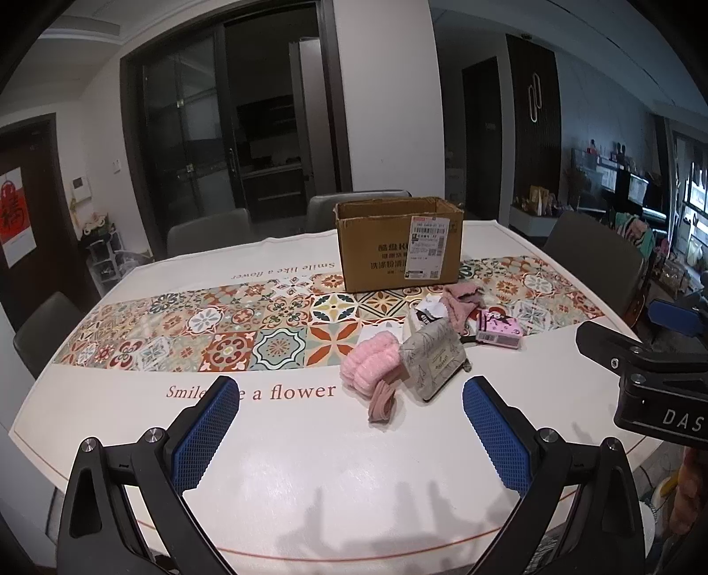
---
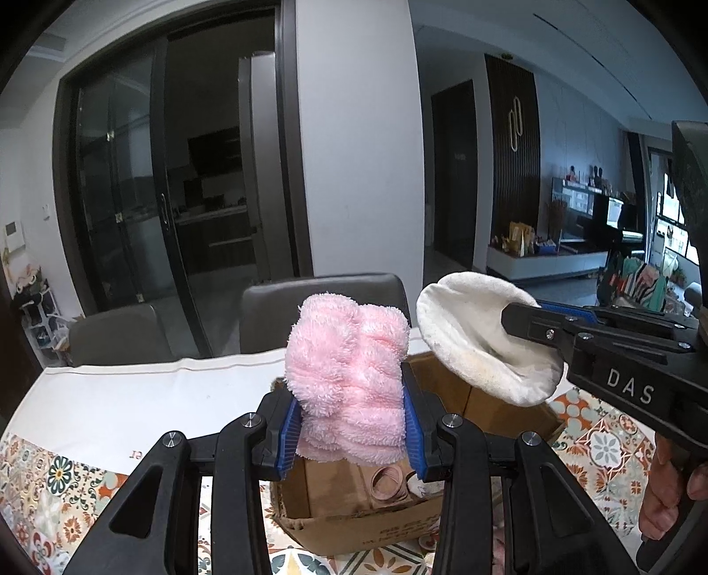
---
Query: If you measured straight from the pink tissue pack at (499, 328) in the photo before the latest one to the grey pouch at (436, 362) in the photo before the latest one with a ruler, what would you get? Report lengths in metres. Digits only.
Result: 0.128
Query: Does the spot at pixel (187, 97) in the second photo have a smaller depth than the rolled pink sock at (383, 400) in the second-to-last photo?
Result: nope
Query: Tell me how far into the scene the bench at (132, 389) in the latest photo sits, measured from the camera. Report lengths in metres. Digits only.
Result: 0.406
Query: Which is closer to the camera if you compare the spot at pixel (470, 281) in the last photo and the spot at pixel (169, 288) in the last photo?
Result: spot at pixel (470, 281) in the last photo
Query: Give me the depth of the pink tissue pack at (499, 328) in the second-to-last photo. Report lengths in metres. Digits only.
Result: 0.361
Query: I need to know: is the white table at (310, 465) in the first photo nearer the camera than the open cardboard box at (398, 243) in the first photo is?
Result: yep
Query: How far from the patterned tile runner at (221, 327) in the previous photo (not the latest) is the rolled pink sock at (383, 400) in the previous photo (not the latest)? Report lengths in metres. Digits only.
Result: 0.346
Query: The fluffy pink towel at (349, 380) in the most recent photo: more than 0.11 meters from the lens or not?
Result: nope
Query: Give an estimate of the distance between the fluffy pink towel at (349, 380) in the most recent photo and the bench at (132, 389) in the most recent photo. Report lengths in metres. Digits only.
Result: 0.575
